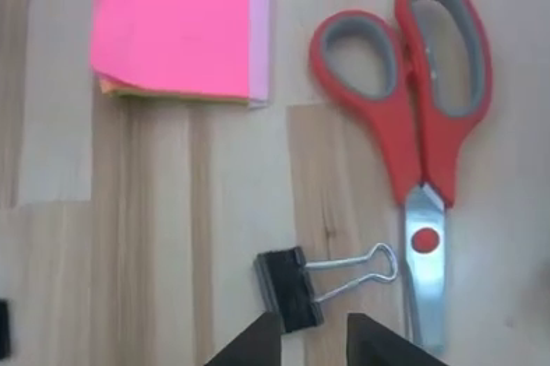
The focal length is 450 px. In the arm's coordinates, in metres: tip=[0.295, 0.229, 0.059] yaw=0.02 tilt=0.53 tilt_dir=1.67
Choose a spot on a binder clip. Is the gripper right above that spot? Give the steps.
Binder clip: pixel (303, 281)
Where the gripper would land: (306, 330)
Error right in the picture ≈ -0.002 m
Error up in the picture ≈ 0.019 m
Picture right, in the arm's axes = (cos(yaw), sin(yaw)) = (cos(0.02), sin(0.02)) = (1.000, 0.020)
Picture up, in the arm's axes = (-sin(yaw), cos(yaw)) = (-0.020, 1.000)
Move = error right * picture right + error up * picture up = -0.002 * (1.000, 0.020) + 0.019 * (-0.020, 1.000) = (-0.002, 0.019) m
Target = tip + move = (0.295, 0.229) + (-0.002, 0.019) = (0.293, 0.248) m
Distance to move = sqrt((-0.002)^2 + 0.019^2) = 0.019 m
Lined up (within 0.02 m)? 0.019 < 0.02, so yes
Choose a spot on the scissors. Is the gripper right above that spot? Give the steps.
Scissors: pixel (418, 130)
Where the gripper would land: (306, 330)
Error right in the picture ≈ 0.049 m
Error up in the picture ≈ 0.085 m
Picture right, in the arm's axes = (cos(yaw), sin(yaw)) = (cos(0.02), sin(0.02)) = (1.000, 0.020)
Picture up, in the arm's axes = (-sin(yaw), cos(yaw)) = (-0.020, 1.000)
Move = error right * picture right + error up * picture up = 0.049 * (1.000, 0.020) + 0.085 * (-0.020, 1.000) = (0.047, 0.086) m
Target = tip + move = (0.295, 0.229) + (0.047, 0.086) = (0.342, 0.315) m
Distance to move = sqrt(0.047^2 + 0.086^2) = 0.098 m
Lined up (within 0.02 m)? 0.098 >= 0.02, so no
